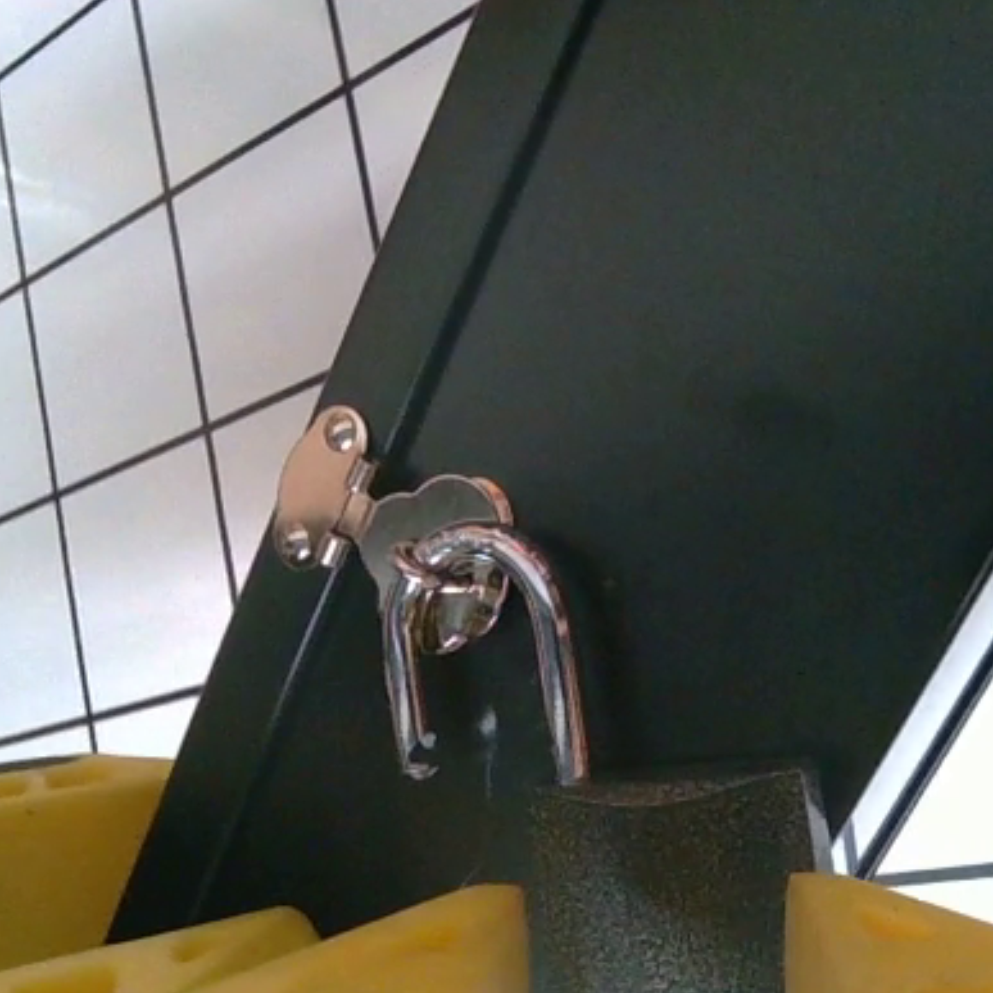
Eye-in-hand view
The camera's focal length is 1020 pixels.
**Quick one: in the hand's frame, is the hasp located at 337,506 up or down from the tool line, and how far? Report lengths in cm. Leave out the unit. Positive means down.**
-2.0

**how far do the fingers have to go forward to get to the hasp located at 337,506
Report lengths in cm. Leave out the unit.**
5.2

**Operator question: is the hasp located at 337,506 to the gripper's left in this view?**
Yes

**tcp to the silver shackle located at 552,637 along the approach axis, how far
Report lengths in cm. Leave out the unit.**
2.9

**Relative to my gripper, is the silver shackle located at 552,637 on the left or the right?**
left

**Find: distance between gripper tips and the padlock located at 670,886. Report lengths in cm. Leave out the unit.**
0.8

